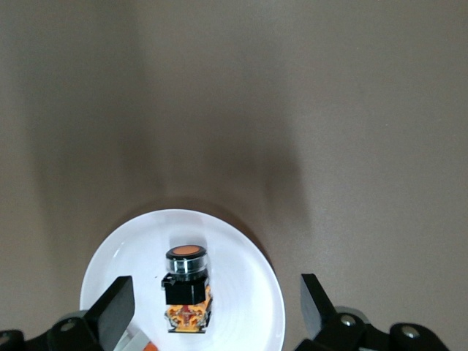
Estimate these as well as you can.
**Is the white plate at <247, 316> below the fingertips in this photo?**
yes

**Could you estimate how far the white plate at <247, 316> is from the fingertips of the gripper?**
11.3 cm

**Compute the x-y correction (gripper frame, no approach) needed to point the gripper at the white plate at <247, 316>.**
2.2 cm right, then 7.6 cm down

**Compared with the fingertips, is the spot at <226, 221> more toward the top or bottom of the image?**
top

